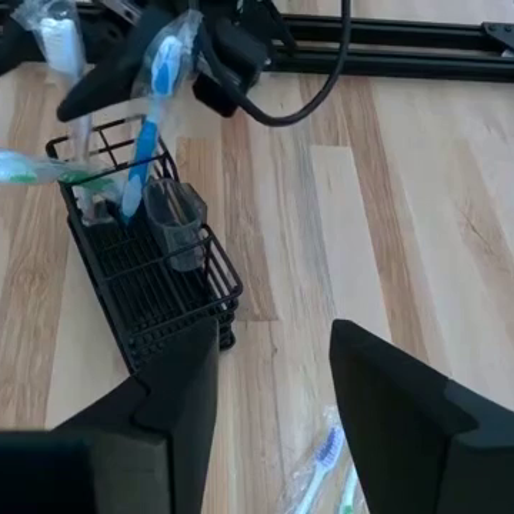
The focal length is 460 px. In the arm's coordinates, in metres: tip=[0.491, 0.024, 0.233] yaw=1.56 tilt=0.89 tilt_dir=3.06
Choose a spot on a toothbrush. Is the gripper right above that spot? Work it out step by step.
Toothbrush: pixel (327, 451)
Going straight down, the gripper lands at: (214, 462)
Error right in the image ≈ 0.079 m
Error up in the image ≈ 0.008 m
Image right, in the arm's axes = (cos(yaw), sin(yaw)) = (cos(1.56), sin(1.56)) = (0.011, 1.000)
Image up, in the arm's axes = (-sin(yaw), cos(yaw)) = (-1.000, 0.011)
Move = error right × image right + error up × image up = 0.079 × (0.011, 1.000) + 0.008 × (-1.000, 0.011) = (-0.007, 0.079) m
New position = tip + move = (0.491, 0.024) + (-0.007, 0.079) = (0.484, 0.103) m
Distance to move = √((-0.007)² + 0.079²) = 0.079 m
Lined up (within 0.02 m)? 0.079 ≥ 0.02, so no
